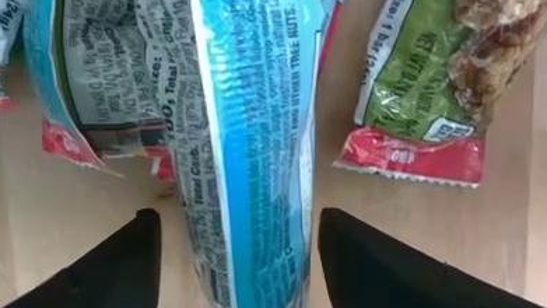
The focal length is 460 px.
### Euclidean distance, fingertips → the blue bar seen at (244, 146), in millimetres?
49

